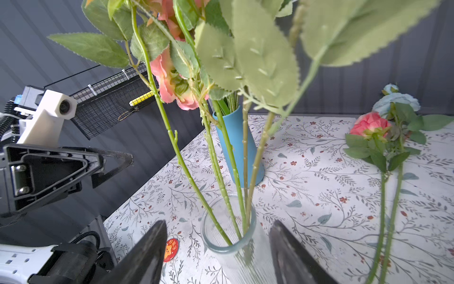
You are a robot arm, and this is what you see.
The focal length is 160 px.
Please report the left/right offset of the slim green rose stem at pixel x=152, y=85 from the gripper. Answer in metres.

Left 0.064m.

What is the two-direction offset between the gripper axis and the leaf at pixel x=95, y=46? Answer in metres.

Left 0.103m, then up 0.092m.

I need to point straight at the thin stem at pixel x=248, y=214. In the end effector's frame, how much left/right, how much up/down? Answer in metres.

Right 0.033m, then down 0.054m.

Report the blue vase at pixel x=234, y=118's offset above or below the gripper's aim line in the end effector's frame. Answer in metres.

Down 0.036m.

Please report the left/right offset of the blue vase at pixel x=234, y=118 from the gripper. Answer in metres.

Right 0.038m.

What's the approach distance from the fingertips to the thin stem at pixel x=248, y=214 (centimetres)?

5.3cm.

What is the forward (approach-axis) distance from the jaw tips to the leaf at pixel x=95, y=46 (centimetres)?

9.4cm.

